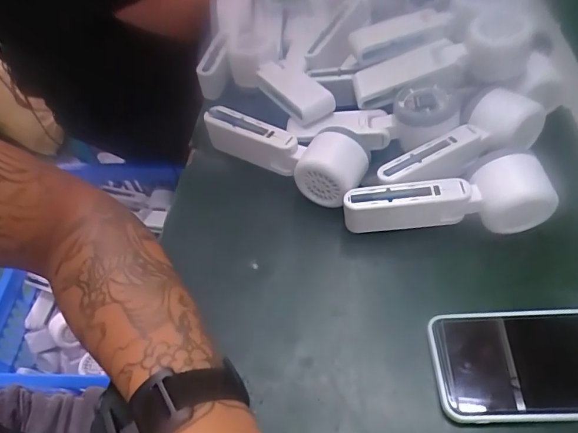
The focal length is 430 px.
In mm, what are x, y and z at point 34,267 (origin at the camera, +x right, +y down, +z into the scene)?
(-195, 39, 326)

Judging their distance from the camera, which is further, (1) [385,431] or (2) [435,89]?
(2) [435,89]

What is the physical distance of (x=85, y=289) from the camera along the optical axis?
0.29 metres

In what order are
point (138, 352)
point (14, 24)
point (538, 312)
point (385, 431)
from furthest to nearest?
1. point (14, 24)
2. point (538, 312)
3. point (385, 431)
4. point (138, 352)

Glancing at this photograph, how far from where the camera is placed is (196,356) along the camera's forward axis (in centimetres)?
25.8

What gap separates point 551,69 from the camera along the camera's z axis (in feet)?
1.36

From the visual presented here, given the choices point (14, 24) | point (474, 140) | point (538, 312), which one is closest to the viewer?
point (538, 312)

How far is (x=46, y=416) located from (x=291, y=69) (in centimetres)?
42.8

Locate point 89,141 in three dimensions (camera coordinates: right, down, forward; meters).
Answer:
(-0.384, -0.144, 0.822)

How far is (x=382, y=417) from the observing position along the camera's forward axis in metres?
0.29

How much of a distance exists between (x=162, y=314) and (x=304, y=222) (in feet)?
0.55

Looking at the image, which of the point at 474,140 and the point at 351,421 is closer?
the point at 351,421

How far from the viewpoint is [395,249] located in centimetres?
36.7

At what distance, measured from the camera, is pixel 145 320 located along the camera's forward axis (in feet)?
0.89

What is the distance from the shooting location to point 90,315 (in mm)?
284

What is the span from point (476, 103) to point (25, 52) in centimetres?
72.1

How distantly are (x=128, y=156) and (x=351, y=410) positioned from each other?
2.224 feet

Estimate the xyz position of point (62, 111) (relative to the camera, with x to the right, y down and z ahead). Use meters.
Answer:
(-0.413, -0.191, 0.778)

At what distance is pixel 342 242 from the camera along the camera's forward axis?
1.264 feet

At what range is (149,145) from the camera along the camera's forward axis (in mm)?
760

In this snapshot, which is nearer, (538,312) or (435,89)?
(538,312)

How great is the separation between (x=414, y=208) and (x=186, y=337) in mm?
206

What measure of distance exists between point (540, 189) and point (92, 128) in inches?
28.86
